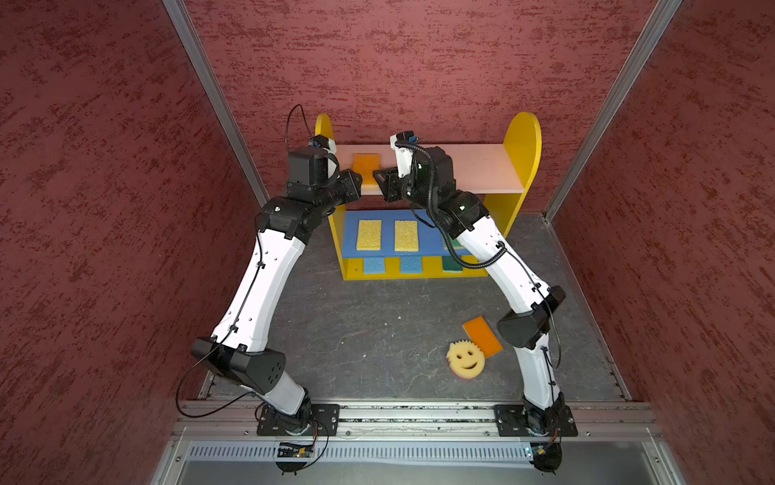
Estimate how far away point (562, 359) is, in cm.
86.2
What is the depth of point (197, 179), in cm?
83.0
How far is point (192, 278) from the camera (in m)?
0.794
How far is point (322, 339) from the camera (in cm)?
89.0
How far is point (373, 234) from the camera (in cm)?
95.6
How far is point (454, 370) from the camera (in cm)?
81.4
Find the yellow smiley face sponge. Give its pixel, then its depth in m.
(464, 359), 0.824 m
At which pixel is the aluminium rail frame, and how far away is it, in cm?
(616, 443), 76.7 cm
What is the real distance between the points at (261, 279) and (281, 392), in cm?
26.8
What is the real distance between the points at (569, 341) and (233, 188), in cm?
120.4
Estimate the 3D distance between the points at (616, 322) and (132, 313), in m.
1.266
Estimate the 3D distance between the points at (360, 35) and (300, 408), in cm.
92.8
